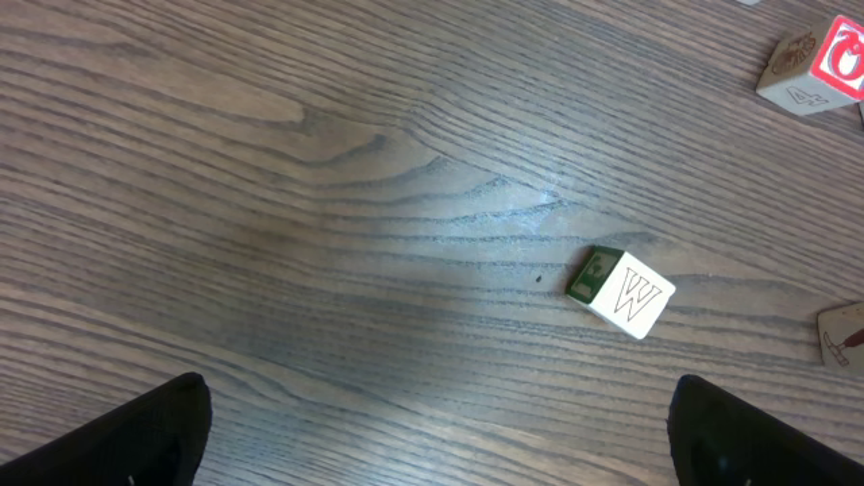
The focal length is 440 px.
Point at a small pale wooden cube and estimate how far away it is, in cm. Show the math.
Pixel: (625, 292)
Edges: (585, 266), (659, 313)
Span in pixels = sqrt((659 - 585)^2 + (313 - 266)^2) = 88 px
Real span: about 3.8 cm
Distance = focal length * real span / span in pixels = 440 * 3.8 / 88 = 19.0 cm
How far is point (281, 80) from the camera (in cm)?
20.5
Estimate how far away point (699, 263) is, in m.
0.230
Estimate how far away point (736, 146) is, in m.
0.228
